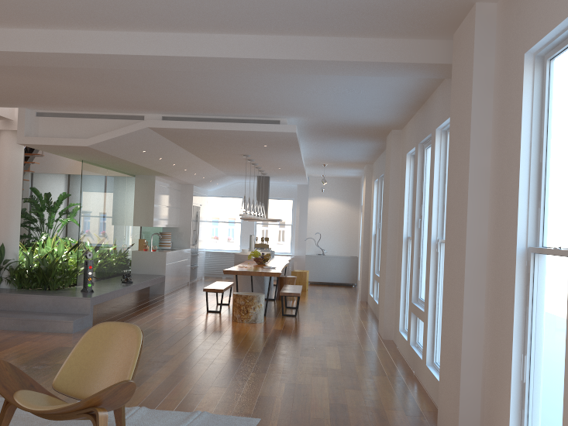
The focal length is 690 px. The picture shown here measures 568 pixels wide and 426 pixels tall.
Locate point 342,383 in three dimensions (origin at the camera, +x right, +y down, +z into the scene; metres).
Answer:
(0.53, 1.54, 6.22)

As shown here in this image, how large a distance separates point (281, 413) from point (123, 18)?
10.1 ft

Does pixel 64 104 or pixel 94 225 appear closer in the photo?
pixel 64 104

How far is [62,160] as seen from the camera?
45.5 ft

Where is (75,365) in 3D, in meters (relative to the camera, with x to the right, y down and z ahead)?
(-1.29, 0.95, 4.22)

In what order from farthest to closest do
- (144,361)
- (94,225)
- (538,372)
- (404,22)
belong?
(94,225) → (144,361) → (404,22) → (538,372)

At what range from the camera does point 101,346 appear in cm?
428

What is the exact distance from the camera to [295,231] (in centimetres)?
1802

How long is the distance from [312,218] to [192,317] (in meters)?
7.92

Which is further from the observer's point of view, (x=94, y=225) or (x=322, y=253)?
(x=322, y=253)

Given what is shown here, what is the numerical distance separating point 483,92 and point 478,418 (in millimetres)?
1963

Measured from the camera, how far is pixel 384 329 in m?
8.85

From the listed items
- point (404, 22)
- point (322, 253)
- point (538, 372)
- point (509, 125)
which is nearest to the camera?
point (538, 372)

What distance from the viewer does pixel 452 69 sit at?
4843mm

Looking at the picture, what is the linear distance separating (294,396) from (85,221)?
19.6ft

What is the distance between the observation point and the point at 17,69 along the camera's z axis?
618cm

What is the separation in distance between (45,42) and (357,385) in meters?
3.87

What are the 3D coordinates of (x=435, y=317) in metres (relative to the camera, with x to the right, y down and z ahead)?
(1.35, 0.93, 6.14)

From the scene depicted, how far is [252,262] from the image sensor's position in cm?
1297

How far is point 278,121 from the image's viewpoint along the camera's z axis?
27.5 ft

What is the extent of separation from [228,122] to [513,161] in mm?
5022

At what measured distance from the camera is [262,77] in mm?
6086

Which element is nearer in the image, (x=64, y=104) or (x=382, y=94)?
(x=382, y=94)
